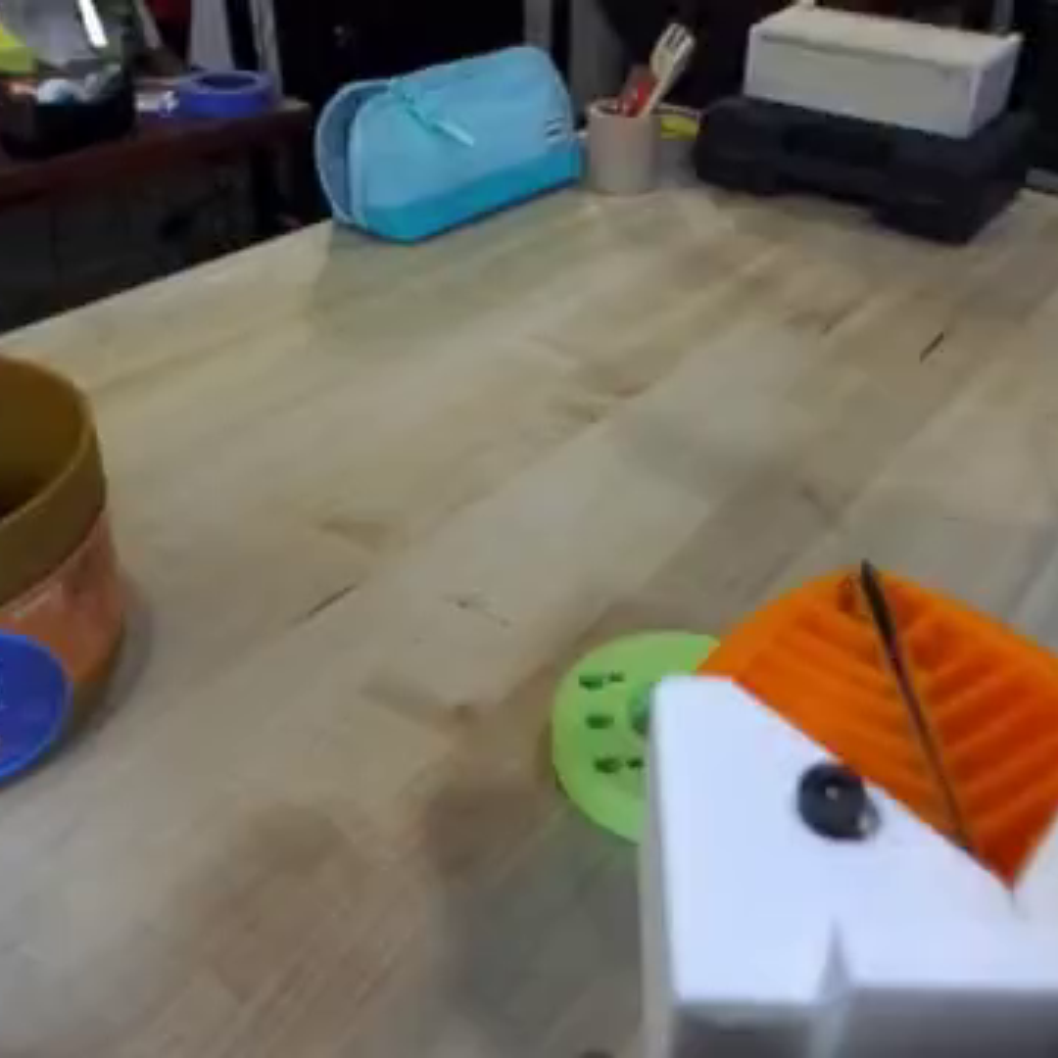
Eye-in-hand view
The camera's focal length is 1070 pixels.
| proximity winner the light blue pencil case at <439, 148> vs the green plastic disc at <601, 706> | the green plastic disc |
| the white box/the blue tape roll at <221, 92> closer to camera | the white box |
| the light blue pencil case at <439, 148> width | 10.7 cm |
